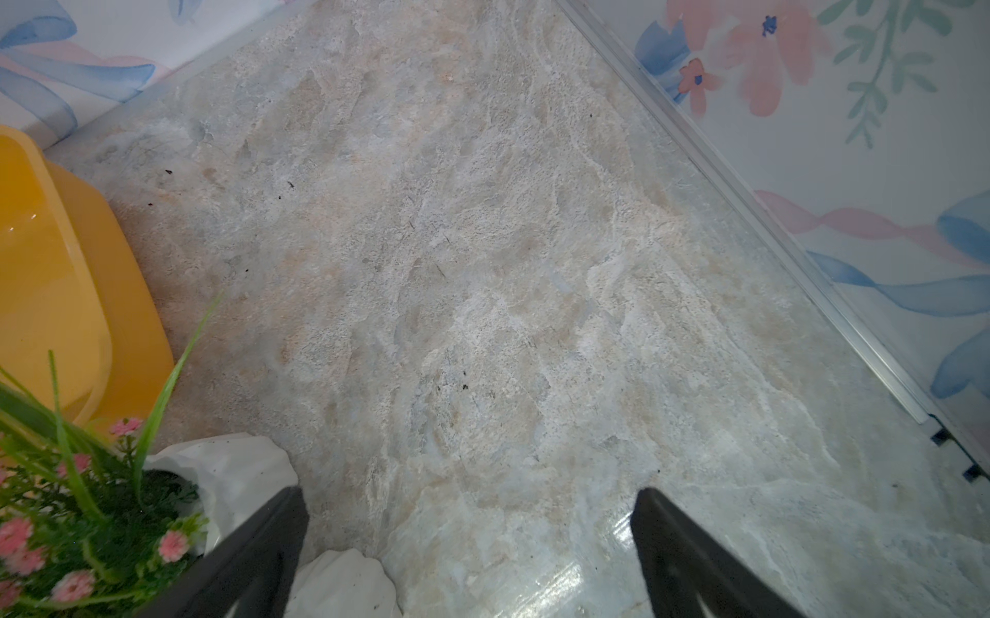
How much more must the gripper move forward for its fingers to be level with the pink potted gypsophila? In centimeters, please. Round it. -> 3
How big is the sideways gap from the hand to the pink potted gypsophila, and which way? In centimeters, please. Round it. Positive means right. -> -17
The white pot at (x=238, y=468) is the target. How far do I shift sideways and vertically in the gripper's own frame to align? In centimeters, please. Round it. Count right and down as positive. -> [-16, +10]
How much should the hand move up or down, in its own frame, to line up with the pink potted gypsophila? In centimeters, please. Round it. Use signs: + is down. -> +6
